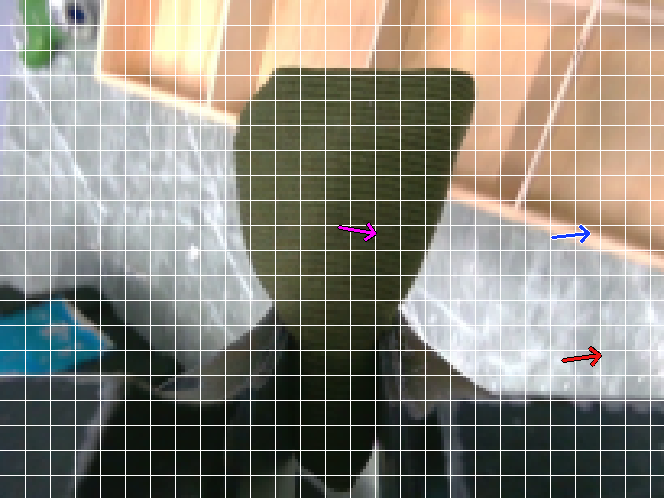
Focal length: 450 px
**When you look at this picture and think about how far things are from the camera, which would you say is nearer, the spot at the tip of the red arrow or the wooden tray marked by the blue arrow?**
The wooden tray marked by the blue arrow

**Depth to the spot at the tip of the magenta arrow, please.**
0.098 metres

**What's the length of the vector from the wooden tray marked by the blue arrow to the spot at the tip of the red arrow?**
0.095 metres

